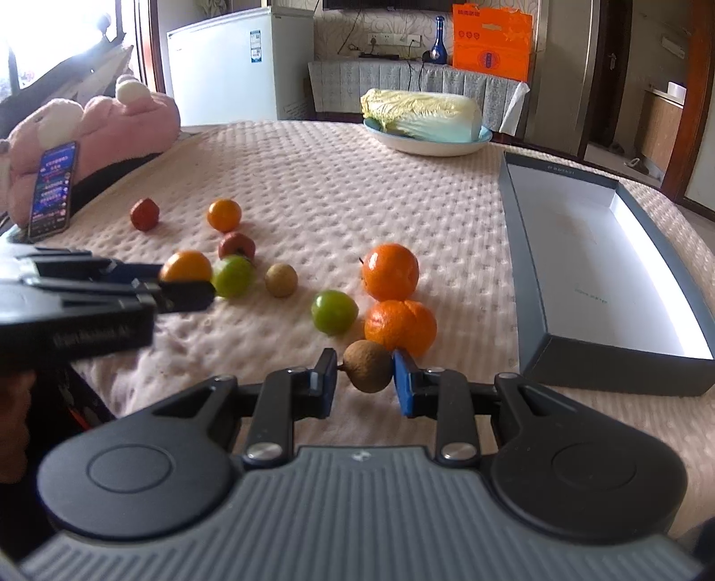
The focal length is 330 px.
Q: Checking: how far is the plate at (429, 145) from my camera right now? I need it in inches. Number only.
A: 16.4
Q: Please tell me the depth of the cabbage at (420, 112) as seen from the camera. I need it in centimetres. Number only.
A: 44.3
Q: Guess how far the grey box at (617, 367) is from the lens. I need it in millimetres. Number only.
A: 142
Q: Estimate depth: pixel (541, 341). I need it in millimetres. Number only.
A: 149
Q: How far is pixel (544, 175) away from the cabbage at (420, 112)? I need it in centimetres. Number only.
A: 20.1
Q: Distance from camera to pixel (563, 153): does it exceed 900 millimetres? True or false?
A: True
